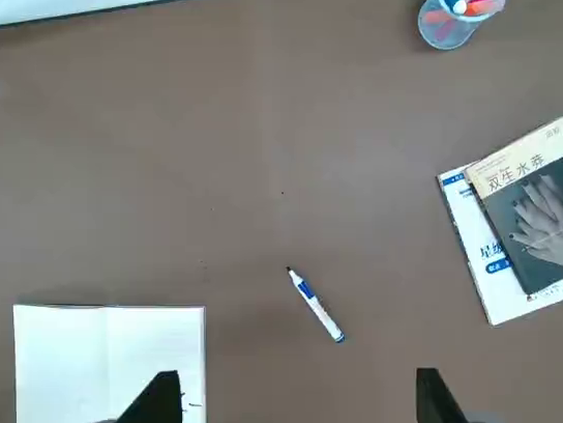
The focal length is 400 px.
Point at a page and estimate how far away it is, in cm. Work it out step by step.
Location: (61, 371)
Edges: (16, 375), (107, 373)
Apparent span = sqrt((107 - 16)^2 + (375 - 373)^2) = 91 px
Actual span: about 14.1 cm
Depth = focal length * actual span / apparent span = 400 * 14.1 / 91 = 62.0 cm
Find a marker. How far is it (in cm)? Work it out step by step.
Location: (298, 281)
Edges: (287, 266), (341, 341)
Apparent span = sqrt((341 - 287)^2 + (341 - 266)^2) = 92 px
Actual span: about 13.7 cm
Depth = focal length * actual span / apparent span = 400 * 13.7 / 92 = 59.6 cm
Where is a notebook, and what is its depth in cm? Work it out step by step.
Location: (85, 359)
Edges: (16, 374), (204, 373)
Apparent span = sqrt((204 - 16)^2 + (374 - 373)^2) = 188 px
Actual span: about 28.9 cm
Depth = focal length * actual span / apparent span = 400 * 28.9 / 188 = 61.5 cm
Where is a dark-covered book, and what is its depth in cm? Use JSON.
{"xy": [540, 188], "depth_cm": 57.2}
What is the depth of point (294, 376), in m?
0.612
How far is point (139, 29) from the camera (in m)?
0.589
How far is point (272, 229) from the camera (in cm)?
60.2
